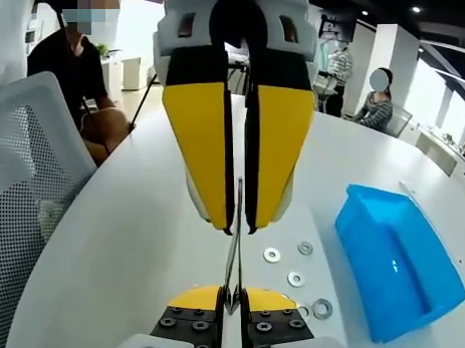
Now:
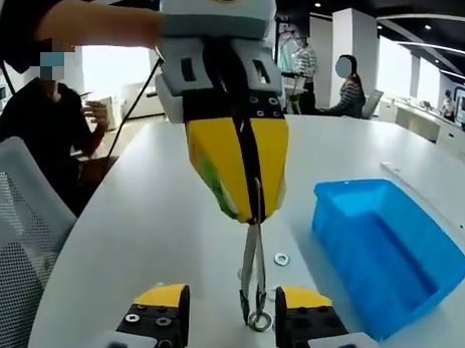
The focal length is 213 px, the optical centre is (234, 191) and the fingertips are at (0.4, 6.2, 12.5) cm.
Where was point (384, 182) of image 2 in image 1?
[405, 198]
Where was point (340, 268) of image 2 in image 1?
[356, 269]
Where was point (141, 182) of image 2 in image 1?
[163, 146]
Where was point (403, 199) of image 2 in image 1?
[419, 219]
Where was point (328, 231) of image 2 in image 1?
[350, 231]
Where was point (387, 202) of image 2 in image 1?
[403, 218]
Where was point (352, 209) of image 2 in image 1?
[378, 215]
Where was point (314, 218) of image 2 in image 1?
[340, 215]
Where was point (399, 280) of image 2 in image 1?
[402, 293]
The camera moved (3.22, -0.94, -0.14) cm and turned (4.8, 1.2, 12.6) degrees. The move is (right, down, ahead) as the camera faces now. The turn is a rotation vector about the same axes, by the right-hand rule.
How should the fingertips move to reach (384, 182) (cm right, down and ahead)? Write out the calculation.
In image 1: (405, 198)
Lens distortion: too large to triangulate
Depth ≈ 22.3 cm
Right of the camera ≈ 19.2 cm
Down from the camera ≈ -1.3 cm
From the fingertips = (right, down, depth) - fingertips = (19.2, -1.3, 22.3) - (0.4, 6.2, 12.5) = (18.8, -7.5, 9.8) cm
Is that point where the fingertips would close? no
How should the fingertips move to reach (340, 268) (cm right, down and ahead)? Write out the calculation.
In image 1: (356, 269)
Lens distortion: too large to triangulate
Depth ≈ 17.1 cm
Right of the camera ≈ 9.9 cm
Down from the camera ≈ 7.1 cm
From the fingertips = (right, down, depth) - fingertips = (9.9, 7.1, 17.1) - (0.4, 6.2, 12.5) = (9.5, 0.9, 4.6) cm
Is that point where the fingertips would close? no
